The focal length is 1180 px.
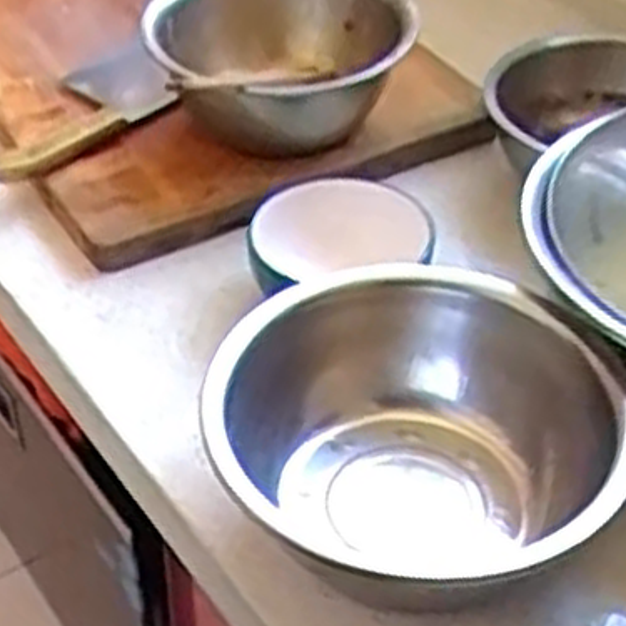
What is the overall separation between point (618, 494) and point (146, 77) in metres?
0.48

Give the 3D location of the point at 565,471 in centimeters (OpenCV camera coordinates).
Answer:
(13.8, 8.8, 65.9)

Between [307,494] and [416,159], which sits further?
[416,159]

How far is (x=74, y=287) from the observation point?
31.57 inches

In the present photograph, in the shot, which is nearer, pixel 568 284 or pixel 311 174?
pixel 568 284

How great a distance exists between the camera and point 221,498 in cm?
63.8

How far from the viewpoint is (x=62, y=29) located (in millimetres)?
977

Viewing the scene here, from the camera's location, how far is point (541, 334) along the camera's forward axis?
0.66 m

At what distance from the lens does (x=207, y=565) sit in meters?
0.65

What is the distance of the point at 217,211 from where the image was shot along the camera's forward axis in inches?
32.00

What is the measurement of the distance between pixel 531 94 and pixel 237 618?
47.2 cm

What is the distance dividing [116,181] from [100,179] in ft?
0.04

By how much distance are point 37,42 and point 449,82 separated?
1.090 ft

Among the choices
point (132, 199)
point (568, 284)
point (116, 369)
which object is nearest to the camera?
point (568, 284)

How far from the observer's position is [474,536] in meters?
0.69

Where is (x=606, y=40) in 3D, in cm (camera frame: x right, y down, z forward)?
(22.1, -20.4, 95.1)

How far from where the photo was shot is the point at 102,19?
983mm

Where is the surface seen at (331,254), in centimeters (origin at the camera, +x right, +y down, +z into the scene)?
(1.1, -3.7, 76.3)

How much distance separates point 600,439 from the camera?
0.64m

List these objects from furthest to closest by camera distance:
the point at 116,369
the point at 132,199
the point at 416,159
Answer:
the point at 416,159, the point at 132,199, the point at 116,369

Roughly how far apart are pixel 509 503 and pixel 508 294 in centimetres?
11.9

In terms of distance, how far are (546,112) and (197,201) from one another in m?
0.26

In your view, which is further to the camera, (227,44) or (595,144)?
(227,44)
